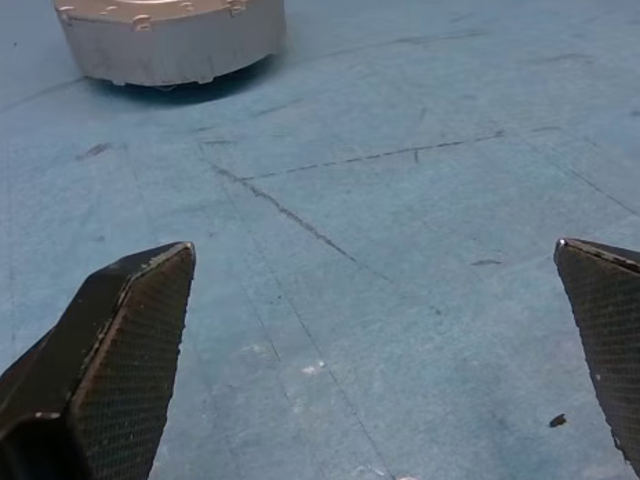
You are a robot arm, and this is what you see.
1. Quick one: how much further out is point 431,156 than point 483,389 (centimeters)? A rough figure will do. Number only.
6
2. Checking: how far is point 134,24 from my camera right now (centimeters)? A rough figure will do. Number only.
20
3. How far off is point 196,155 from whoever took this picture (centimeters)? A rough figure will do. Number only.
19
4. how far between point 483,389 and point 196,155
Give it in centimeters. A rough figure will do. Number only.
12
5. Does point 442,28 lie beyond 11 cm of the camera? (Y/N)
Y
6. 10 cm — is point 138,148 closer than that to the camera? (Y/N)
N
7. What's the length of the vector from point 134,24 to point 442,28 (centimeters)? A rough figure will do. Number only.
15
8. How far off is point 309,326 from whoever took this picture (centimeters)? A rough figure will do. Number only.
13
